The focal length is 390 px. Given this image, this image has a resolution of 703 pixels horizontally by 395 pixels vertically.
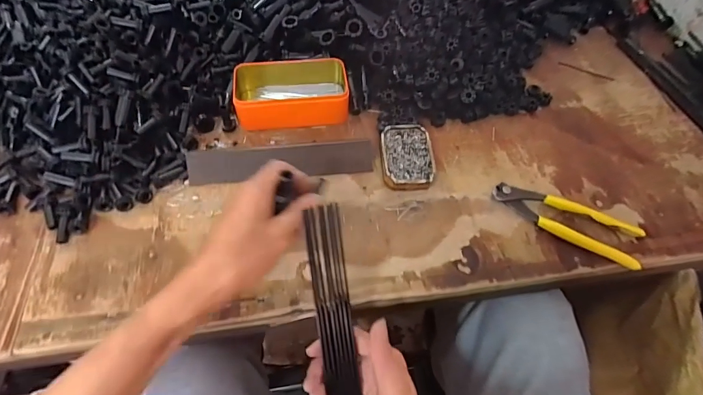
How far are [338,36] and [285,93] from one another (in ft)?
0.379

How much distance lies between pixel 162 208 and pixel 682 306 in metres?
0.619

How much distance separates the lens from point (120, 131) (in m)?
0.460

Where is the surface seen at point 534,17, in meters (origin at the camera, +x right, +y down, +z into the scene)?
(0.278, -0.273, 0.596)

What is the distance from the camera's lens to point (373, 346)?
1.122ft

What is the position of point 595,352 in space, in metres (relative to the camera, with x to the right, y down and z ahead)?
(0.350, 0.222, 0.562)

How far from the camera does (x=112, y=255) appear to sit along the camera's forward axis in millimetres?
411

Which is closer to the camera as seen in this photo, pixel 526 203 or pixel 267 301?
pixel 267 301

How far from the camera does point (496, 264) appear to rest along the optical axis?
416 mm

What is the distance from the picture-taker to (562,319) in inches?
16.45

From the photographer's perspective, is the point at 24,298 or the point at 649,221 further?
the point at 649,221

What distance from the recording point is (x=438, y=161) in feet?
1.618

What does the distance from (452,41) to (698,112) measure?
0.334m

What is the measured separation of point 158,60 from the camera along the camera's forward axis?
1.671ft

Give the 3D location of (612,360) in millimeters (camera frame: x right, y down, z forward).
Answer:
(357, 223, 537)

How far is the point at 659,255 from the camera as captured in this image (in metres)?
0.430

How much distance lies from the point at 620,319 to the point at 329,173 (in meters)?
0.452

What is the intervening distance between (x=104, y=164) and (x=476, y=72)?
47.4 cm

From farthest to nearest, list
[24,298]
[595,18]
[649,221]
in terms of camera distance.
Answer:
[595,18] > [649,221] > [24,298]

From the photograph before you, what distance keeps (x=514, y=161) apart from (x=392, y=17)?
0.871 ft

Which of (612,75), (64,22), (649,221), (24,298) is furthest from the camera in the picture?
(612,75)

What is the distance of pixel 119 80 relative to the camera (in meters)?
0.480

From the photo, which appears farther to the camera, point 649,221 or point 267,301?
point 649,221
